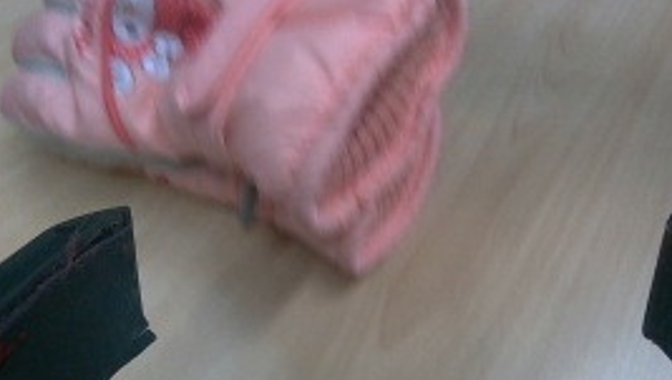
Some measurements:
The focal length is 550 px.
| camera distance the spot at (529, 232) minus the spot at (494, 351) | 3 centimeters. |
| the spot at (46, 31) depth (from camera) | 22 centimeters. |
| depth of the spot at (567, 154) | 26 centimeters. |
